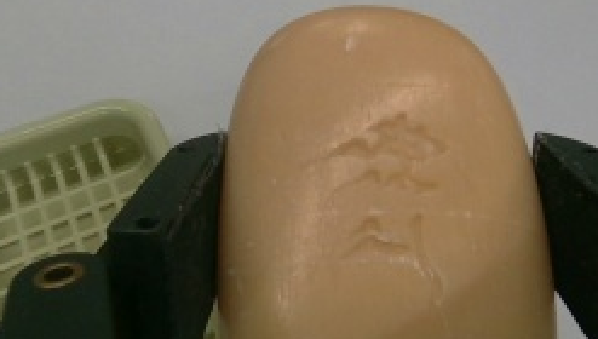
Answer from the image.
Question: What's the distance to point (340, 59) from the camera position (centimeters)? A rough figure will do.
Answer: 9

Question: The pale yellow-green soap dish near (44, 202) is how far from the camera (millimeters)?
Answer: 208

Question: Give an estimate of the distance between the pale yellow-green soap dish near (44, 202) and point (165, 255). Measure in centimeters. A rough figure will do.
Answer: 16

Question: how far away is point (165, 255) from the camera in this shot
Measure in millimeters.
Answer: 68

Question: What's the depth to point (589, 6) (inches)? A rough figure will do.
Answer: 12

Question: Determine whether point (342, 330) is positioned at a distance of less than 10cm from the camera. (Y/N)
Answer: Y.

